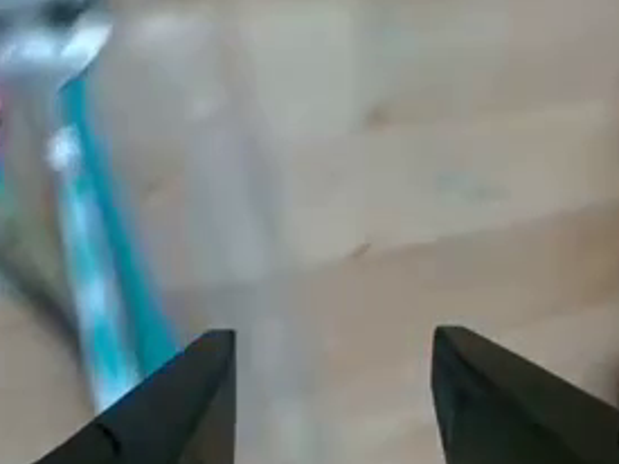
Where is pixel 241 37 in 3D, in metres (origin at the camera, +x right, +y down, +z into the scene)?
(-0.023, -0.066, 0.245)

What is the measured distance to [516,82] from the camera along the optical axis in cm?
30.4

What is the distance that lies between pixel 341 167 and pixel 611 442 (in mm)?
205

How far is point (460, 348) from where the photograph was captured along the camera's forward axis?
3.87 inches

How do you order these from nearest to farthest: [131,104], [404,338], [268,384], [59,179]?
[59,179] < [131,104] < [268,384] < [404,338]

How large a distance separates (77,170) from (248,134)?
64mm

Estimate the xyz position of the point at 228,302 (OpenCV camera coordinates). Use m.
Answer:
(-0.029, 0.025, 0.256)

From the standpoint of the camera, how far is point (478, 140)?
0.299 metres

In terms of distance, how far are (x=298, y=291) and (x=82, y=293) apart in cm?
8.2

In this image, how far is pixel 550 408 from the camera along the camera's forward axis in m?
0.079

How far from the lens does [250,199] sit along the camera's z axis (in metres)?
0.255

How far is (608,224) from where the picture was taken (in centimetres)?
34.0

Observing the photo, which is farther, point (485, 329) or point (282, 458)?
point (485, 329)

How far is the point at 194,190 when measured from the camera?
245 mm

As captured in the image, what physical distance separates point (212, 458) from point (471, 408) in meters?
0.032

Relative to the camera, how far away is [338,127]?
0.878ft

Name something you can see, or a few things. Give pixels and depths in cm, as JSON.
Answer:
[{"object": "teal-handled spoon", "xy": [59, 104], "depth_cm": 20.5}]

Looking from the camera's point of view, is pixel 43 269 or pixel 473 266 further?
pixel 473 266
